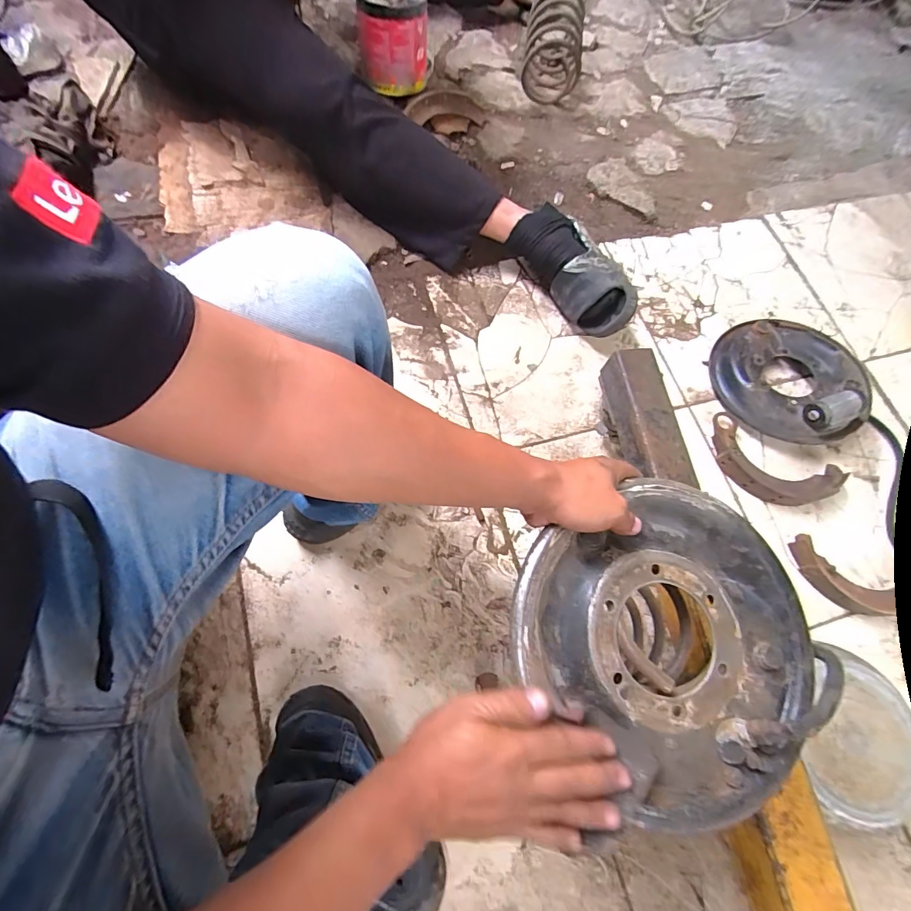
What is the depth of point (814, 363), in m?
0.76
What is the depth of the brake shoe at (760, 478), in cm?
75.8
